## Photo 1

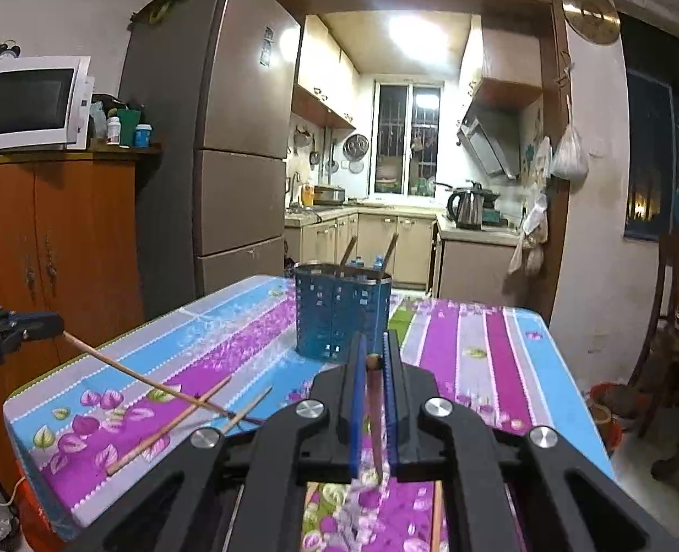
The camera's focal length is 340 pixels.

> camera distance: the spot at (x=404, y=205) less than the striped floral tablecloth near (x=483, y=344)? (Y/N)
N
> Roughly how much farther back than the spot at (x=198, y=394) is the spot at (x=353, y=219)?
2.75 metres.
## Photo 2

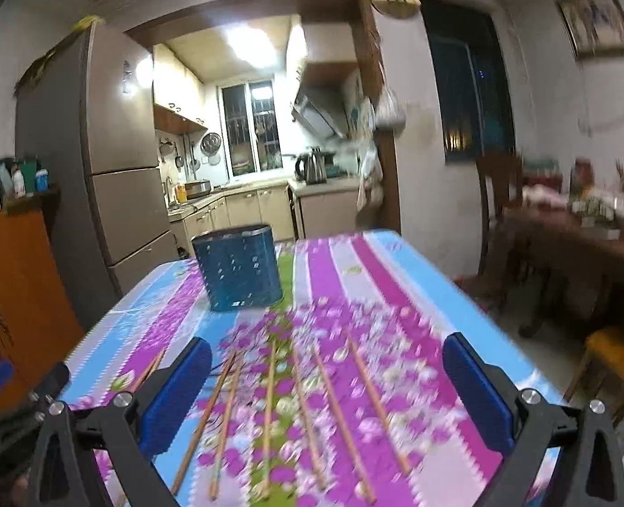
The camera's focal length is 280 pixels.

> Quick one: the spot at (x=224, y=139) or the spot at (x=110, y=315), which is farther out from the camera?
It's the spot at (x=224, y=139).
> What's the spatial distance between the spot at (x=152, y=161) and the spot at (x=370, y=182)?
1.25 metres
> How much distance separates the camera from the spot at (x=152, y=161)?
Approximately 1.21 metres.
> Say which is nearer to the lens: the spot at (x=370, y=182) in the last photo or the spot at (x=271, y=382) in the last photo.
I'd say the spot at (x=271, y=382) in the last photo.
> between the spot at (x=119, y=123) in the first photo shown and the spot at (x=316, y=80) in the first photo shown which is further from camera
The spot at (x=316, y=80) in the first photo shown is further.
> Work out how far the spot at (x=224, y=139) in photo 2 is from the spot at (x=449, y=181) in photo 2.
Close to 2.93 metres.
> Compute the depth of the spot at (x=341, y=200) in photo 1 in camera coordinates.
That's 3.42 metres.
